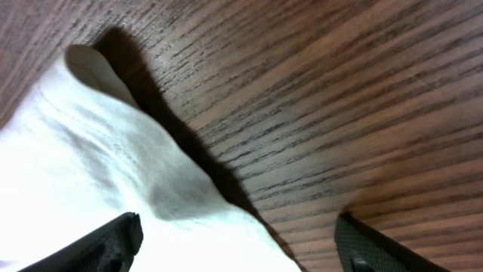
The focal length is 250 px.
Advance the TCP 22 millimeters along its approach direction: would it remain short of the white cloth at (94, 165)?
No.

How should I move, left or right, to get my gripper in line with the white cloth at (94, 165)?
left

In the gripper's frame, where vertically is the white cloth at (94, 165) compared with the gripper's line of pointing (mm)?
up: 20

